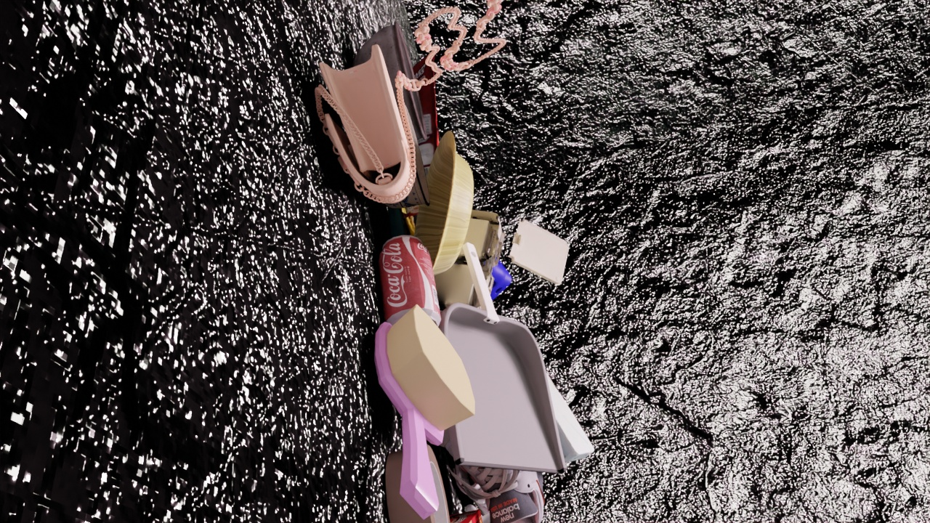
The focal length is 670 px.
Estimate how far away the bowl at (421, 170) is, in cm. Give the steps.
Edges: (418, 104), (394, 208)
Physical size ≈ 11.7 cm
Size in pixels = sqrt((418 - 394)^2 + (208 - 104)^2) = 107 px
Depth = focal length * physical size / size in pixels = 670 * 11.7 / 107 = 73.3 cm
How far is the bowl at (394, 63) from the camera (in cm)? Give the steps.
Edges: (354, 58), (424, 138)
Physical size ≈ 13.2 cm
Size in pixels = sqrt((424 - 354)^2 + (138 - 58)^2) = 106 px
Depth = focal length * physical size / size in pixels = 670 * 13.2 / 106 = 83.4 cm
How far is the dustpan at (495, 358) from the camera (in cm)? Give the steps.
Edges: (469, 243), (478, 466)
Physical size ≈ 23.6 cm
Size in pixels = sqrt((478 - 469)^2 + (466 - 243)^2) = 223 px
Depth = focal length * physical size / size in pixels = 670 * 23.6 / 223 = 70.9 cm
